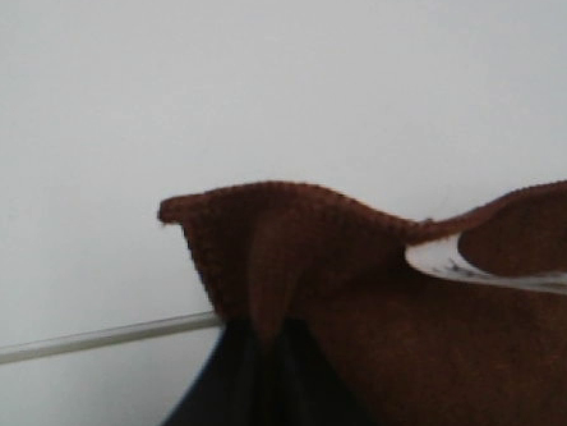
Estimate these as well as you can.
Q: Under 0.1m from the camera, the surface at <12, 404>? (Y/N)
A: N.
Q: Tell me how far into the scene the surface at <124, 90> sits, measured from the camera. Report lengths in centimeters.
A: 23.3
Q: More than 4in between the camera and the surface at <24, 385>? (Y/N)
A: Y.
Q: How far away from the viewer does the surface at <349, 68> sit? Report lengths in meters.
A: 0.253
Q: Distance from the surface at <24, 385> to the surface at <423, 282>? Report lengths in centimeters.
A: 11.3
